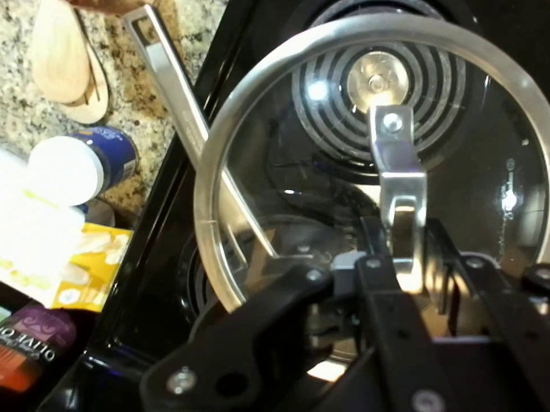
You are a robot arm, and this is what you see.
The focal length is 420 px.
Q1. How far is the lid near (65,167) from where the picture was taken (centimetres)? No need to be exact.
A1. 39 cm

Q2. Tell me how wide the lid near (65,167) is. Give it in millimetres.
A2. 69 mm

